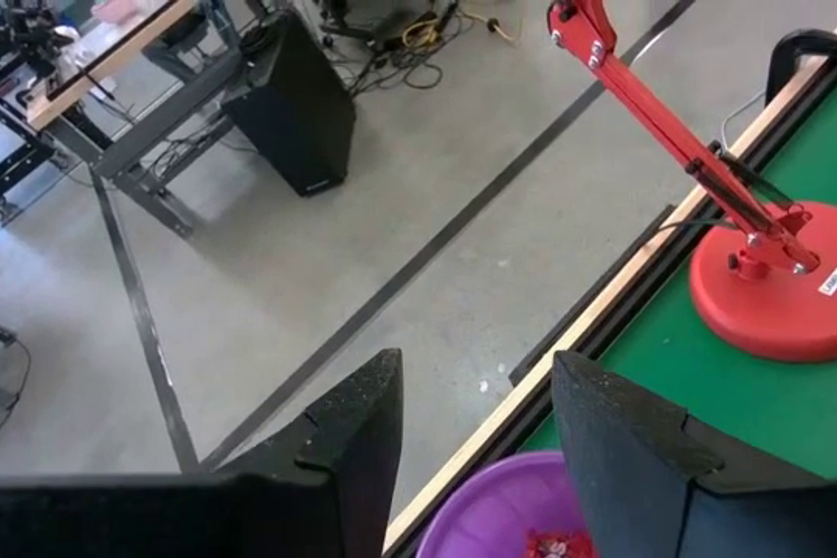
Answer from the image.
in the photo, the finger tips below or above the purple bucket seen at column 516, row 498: above
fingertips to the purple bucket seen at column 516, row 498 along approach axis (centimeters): 15.4
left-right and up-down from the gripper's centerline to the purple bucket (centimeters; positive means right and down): (+4.2, +18.0)
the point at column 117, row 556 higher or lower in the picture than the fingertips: lower
